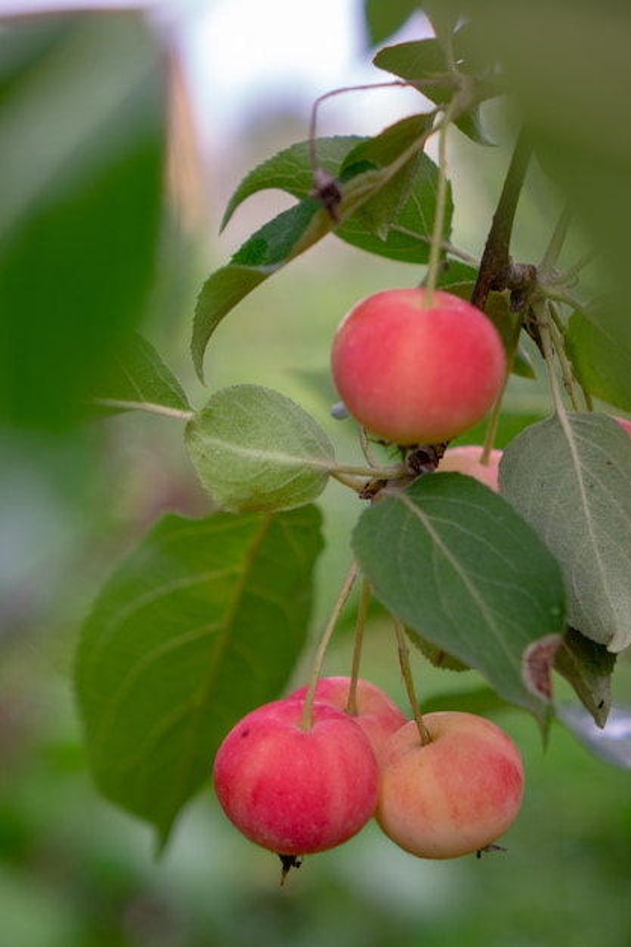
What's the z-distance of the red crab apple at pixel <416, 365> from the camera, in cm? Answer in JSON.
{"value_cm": 30.5}
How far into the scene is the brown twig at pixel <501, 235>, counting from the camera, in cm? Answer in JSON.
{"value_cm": 36.1}
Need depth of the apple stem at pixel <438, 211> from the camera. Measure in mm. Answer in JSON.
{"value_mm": 315}
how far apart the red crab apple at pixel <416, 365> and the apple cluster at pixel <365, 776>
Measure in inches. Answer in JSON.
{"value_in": 3.4}
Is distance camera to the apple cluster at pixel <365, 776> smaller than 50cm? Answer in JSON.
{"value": true}
